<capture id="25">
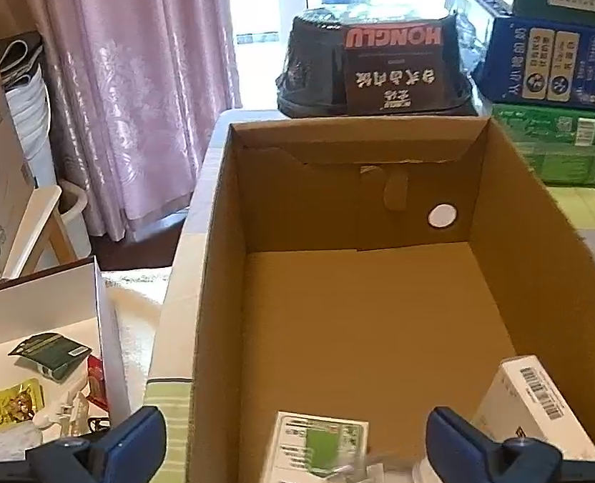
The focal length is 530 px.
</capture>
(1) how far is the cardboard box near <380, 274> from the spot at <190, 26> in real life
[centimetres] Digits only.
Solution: 123.7
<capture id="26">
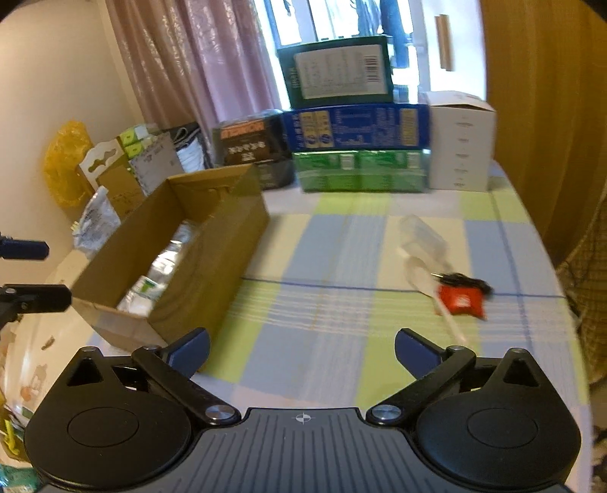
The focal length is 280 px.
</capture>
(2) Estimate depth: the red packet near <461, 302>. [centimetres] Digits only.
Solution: 32.4
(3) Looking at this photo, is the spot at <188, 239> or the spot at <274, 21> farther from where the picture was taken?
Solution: spot at <274, 21>
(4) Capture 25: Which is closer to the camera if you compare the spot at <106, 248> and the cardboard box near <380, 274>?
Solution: cardboard box near <380, 274>
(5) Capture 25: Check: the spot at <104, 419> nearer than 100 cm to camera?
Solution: yes
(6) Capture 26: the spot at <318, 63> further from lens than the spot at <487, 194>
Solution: no
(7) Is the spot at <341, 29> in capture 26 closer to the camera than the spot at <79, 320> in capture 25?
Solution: no
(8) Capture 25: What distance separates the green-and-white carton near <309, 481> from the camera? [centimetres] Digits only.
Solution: 26.7
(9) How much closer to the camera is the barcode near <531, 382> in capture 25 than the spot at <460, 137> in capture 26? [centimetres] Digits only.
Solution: 16.8
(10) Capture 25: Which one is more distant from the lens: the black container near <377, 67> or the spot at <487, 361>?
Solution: black container near <377, 67>
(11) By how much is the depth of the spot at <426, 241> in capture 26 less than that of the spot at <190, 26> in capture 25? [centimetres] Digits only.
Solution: 106.4
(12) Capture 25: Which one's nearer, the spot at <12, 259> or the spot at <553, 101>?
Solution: spot at <553, 101>
